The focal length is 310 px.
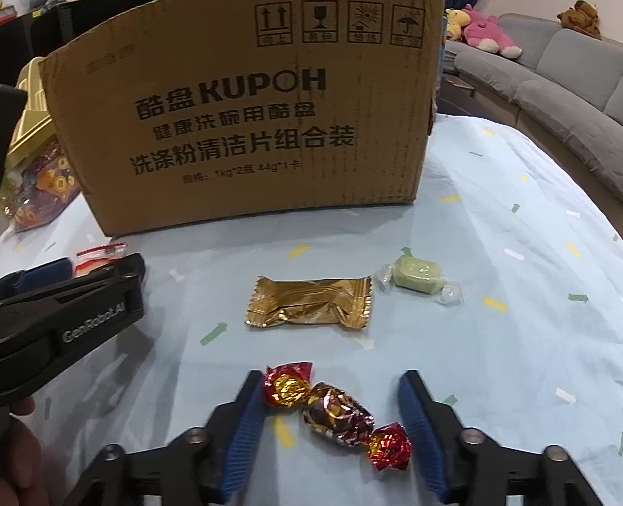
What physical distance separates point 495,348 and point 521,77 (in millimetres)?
1357

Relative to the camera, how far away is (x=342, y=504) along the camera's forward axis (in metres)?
0.08

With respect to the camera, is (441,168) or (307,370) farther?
(441,168)

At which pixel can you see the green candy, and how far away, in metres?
(415, 273), 0.148 metres

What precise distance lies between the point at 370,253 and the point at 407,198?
55 mm

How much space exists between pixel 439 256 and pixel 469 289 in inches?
1.08

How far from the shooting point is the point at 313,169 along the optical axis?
0.588ft

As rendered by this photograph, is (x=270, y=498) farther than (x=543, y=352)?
No

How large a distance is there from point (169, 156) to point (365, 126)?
0.373 ft

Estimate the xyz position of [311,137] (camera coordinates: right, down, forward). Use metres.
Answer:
(0.000, -0.066, 0.164)

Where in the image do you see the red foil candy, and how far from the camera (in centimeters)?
[338, 413], 9.4 centimeters

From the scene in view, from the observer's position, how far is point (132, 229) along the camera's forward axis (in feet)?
0.65

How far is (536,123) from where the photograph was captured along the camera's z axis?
83.8 centimetres

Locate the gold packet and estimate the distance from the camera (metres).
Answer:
[310, 304], 0.141 metres

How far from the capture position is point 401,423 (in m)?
0.10

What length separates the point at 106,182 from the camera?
166 millimetres

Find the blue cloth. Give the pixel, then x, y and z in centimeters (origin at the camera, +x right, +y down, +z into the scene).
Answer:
[502,231], at (13.0, -1.9, 18.2)

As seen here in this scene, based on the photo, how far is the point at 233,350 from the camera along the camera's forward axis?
13.3cm

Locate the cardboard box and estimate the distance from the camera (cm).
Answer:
[250, 104], 14.6 cm

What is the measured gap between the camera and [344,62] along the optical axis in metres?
0.13

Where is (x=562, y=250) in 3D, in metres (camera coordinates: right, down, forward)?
(0.180, -0.009, 0.167)

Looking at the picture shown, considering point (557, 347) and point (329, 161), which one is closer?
point (557, 347)
